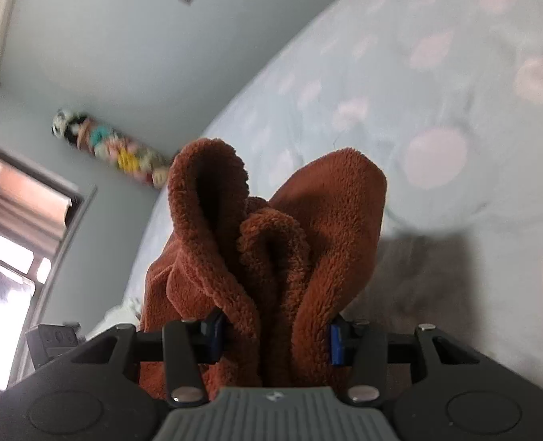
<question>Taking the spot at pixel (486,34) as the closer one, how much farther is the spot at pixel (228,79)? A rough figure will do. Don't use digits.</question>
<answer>One hundred forty-six centimetres</answer>
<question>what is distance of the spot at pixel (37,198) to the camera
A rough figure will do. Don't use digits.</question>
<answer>One hundred eighty centimetres</answer>
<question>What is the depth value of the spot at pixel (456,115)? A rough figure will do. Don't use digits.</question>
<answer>Twenty-four centimetres</answer>
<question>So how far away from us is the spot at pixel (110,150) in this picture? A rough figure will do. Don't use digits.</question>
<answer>One hundred ninety-nine centimetres</answer>
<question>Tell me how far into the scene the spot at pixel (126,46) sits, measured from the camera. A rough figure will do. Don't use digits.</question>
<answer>One hundred fifty-two centimetres</answer>
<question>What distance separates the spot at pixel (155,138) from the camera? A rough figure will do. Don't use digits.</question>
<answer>Two hundred eleven centimetres</answer>
